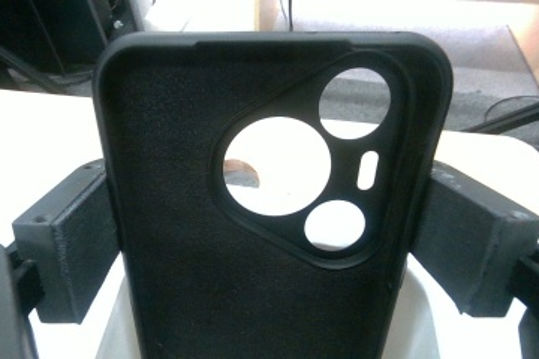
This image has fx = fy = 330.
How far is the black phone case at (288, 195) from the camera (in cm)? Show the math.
Actual size ≈ 8.1 cm
Edge pixels: (113, 195), (421, 195)
Apparent size = 421 − 113 = 308 px
Depth = focal length × actual size ÷ apparent size = 330 × 8.1 ÷ 308 = 8.7 cm
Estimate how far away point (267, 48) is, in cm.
7.3
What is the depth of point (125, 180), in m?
0.085
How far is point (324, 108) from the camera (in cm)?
128.4
